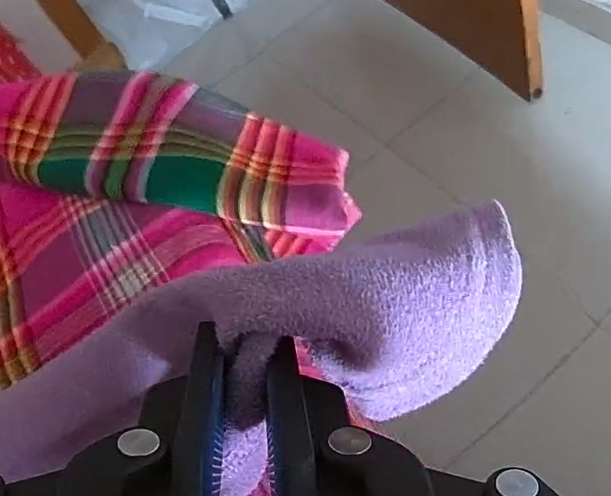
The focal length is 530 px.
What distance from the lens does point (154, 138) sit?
0.263m

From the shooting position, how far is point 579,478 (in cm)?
67.9

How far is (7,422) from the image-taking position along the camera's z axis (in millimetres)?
131

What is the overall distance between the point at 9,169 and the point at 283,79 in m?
1.183

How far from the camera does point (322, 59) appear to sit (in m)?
1.372

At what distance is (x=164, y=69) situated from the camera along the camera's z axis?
5.332ft

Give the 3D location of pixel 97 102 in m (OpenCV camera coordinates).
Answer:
(-0.122, -0.085, 0.289)

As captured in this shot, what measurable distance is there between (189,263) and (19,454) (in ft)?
0.365

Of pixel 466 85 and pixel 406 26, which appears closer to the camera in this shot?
pixel 466 85

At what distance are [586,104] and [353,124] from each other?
1.760ft

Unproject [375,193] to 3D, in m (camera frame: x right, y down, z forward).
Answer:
(0.144, -0.110, 1.089)

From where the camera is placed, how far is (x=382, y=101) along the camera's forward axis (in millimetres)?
1215

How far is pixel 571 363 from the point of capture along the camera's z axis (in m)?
0.774

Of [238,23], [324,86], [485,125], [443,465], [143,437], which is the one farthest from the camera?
[238,23]

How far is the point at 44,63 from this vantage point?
1.177 m

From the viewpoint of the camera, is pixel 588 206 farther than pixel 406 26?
No

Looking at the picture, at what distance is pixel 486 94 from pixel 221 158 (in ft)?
3.324
